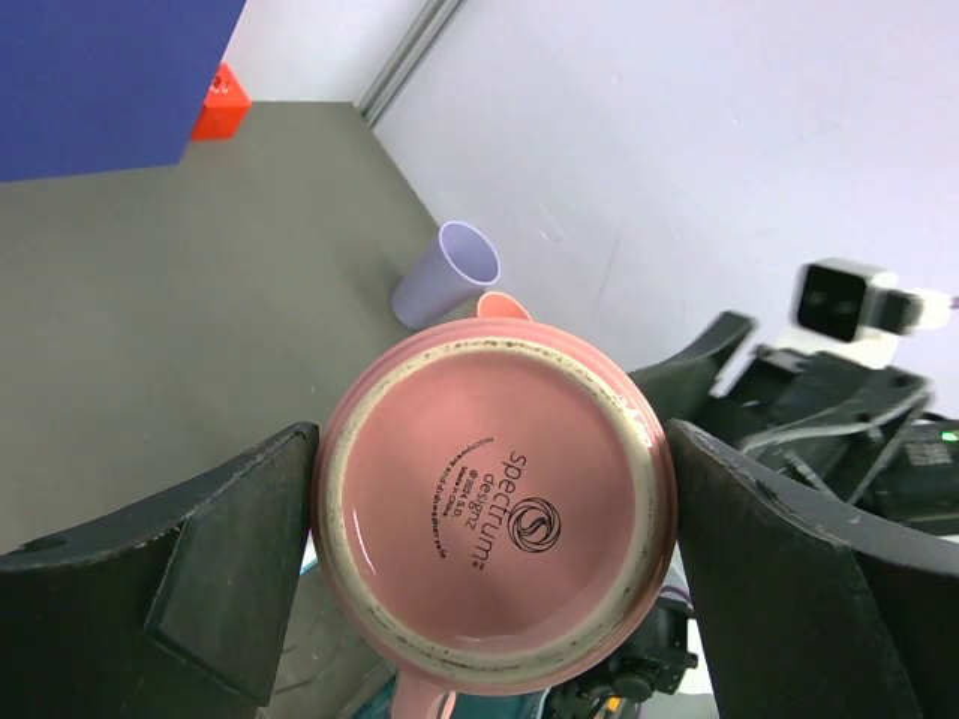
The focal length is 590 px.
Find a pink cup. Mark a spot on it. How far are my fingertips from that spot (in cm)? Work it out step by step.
Where the fingertips would meet: pixel (490, 436), depth ≈ 14.9 cm
Pink cup: pixel (495, 483), depth ≈ 12.8 cm
Ahead = object depth − fingertip depth = 12.8 − 14.9 = -2.1 cm
Right of the fingertips ≈ 0.1 cm
Down from the fingertips ≈ 0.8 cm
Total distance = √(ahead² + right² + down²) = √((-2.1)² + 0.1² + 0.8²) = 2.2 cm
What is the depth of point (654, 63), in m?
0.69
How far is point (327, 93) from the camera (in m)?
0.83
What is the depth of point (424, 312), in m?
0.71
